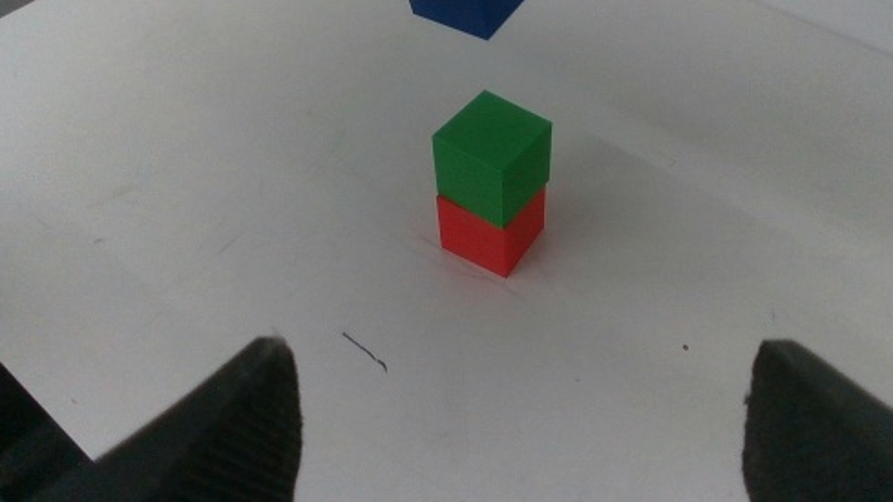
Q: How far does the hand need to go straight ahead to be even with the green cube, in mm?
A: 338 millimeters more.
